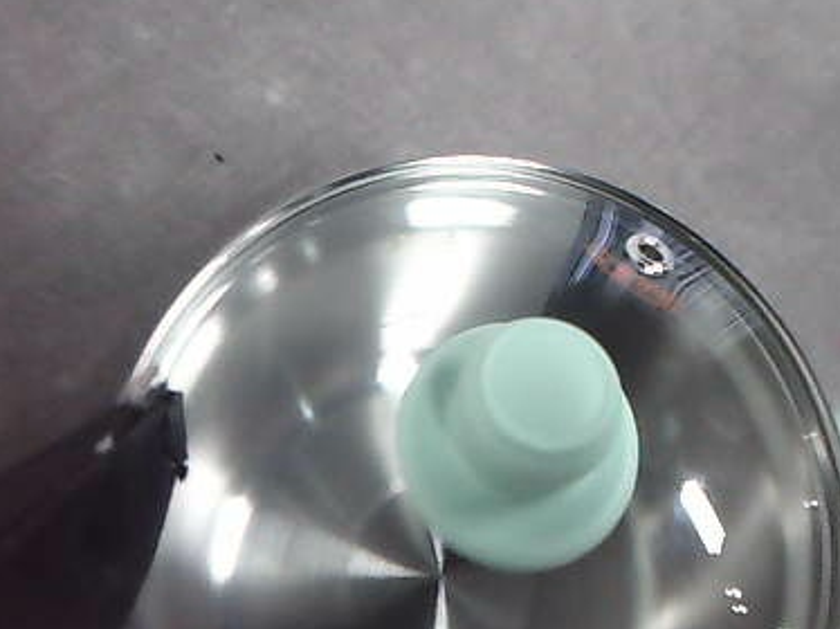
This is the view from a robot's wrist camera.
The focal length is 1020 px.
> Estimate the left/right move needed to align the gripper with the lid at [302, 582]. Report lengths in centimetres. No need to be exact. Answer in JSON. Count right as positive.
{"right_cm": -5}
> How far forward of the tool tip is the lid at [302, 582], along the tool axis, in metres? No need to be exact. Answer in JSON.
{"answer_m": 0.06}
